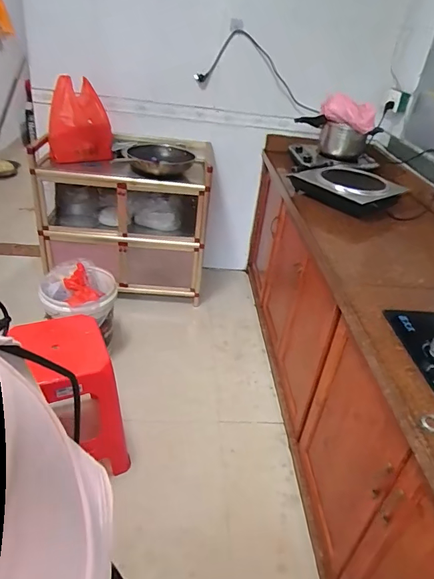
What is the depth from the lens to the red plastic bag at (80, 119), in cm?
170.5
